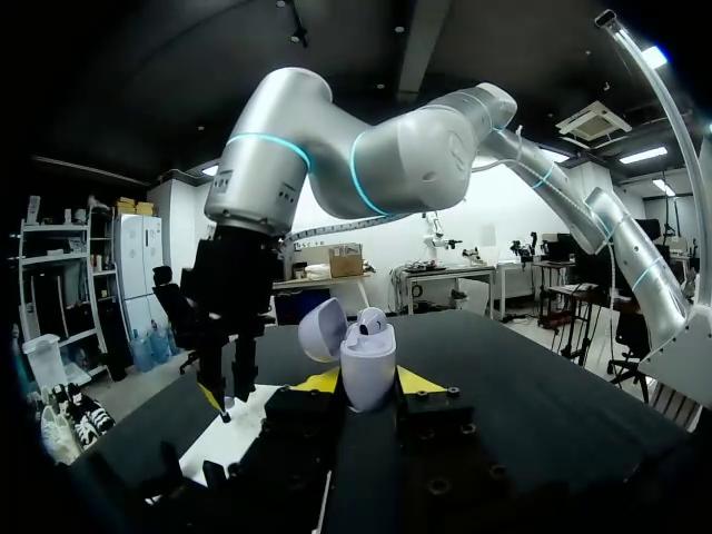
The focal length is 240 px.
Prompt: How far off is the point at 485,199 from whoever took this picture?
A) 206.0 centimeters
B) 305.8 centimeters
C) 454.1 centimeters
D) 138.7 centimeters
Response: B) 305.8 centimeters

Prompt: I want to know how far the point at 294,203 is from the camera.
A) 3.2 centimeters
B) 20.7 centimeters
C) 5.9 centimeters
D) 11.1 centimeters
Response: B) 20.7 centimeters

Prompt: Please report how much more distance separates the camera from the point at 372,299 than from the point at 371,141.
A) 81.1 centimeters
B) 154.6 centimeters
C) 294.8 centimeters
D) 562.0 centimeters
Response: C) 294.8 centimeters

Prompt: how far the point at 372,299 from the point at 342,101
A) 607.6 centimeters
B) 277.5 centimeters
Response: B) 277.5 centimeters

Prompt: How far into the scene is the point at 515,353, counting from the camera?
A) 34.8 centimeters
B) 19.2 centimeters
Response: A) 34.8 centimeters

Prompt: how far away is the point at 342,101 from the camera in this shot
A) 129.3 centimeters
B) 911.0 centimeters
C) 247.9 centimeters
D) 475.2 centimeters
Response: C) 247.9 centimeters

